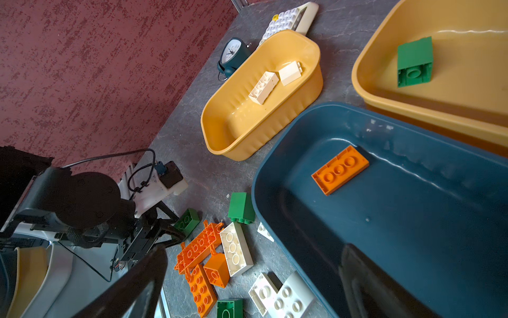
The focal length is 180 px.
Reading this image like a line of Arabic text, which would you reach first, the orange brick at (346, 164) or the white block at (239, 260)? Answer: the orange brick
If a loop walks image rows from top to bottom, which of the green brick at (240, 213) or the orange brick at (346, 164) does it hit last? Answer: the green brick
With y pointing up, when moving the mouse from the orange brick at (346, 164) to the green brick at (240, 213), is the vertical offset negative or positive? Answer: negative
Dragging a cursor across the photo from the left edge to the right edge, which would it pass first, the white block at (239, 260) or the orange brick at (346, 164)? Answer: the white block
